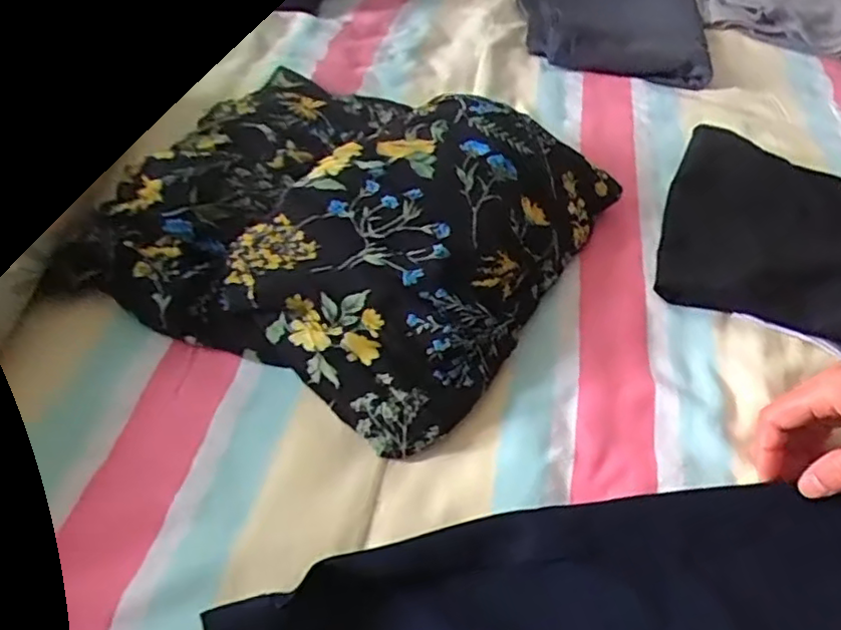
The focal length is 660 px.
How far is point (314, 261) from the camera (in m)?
0.48
